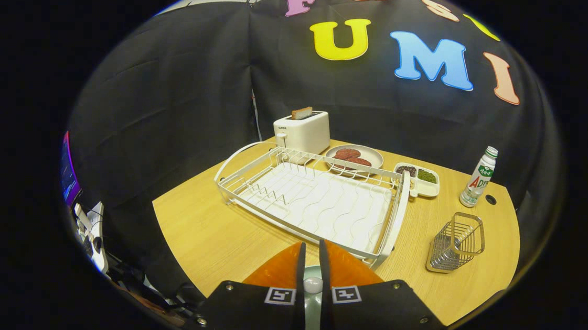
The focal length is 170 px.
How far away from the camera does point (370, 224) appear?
0.31 metres

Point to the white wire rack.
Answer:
(310, 200)

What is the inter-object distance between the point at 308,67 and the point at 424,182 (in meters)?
0.75

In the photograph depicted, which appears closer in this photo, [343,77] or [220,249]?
[220,249]

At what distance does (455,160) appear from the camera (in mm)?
496

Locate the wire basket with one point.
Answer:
(457,242)

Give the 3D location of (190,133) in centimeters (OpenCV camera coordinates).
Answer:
(-50.7, -18.3, 71.7)

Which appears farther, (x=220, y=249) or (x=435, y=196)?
(x=435, y=196)

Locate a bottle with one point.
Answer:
[478,178]

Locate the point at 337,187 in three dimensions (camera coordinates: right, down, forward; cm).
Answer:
(11.2, 6.7, 43.7)

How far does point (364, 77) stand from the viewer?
0.60 metres

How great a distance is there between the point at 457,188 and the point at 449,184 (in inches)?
1.33

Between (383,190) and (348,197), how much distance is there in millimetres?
101

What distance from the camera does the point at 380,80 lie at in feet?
1.86

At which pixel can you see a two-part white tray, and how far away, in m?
[418,179], 0.405 m

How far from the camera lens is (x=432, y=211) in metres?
0.30

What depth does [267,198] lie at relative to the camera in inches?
16.63

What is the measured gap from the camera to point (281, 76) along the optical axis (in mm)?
817

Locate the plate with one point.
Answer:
(311, 315)

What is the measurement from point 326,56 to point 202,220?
2.824 ft

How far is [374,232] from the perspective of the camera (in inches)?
11.24

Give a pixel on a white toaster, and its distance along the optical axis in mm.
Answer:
(302, 132), 502 mm

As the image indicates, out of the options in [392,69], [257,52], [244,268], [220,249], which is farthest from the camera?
[257,52]
